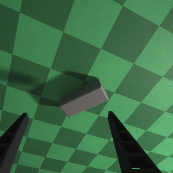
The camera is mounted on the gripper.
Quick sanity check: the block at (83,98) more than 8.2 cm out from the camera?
Yes
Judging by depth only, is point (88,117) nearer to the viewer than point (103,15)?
No
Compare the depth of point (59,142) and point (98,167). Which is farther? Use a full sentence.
Between point (98,167) and point (59,142), the one that lies farther from the camera is point (98,167).
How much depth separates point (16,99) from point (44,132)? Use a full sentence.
The difference in camera distance, point (44,132) minus point (16,99), is 3.8 cm.
